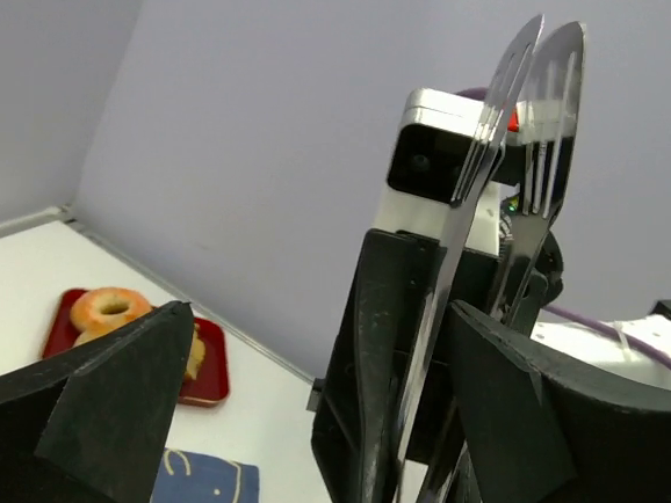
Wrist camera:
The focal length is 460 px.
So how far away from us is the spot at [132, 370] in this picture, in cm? It's 10.8 centimeters away.
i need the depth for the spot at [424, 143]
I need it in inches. Looks like 7.4 inches.
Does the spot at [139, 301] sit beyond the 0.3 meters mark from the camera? yes
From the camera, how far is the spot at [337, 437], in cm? I'd say 19.1 centimeters.
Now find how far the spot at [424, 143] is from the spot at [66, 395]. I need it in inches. My estimate is 6.1 inches.
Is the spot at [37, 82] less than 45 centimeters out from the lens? no
